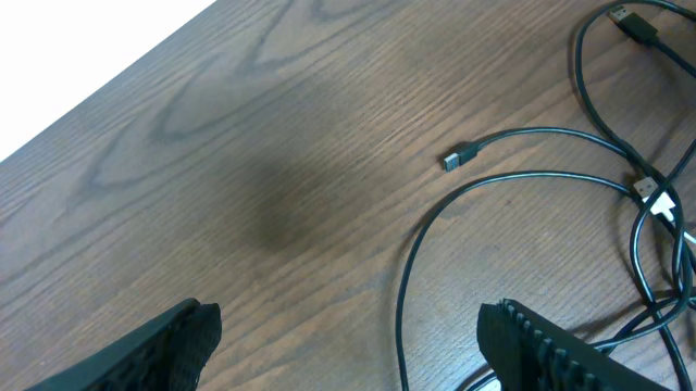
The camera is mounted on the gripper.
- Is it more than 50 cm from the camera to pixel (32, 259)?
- No
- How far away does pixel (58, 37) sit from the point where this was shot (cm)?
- Approx. 31.8 cm
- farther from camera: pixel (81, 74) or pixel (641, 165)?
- Pixel (81, 74)
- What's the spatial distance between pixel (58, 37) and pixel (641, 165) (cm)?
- Approx. 50.9 cm
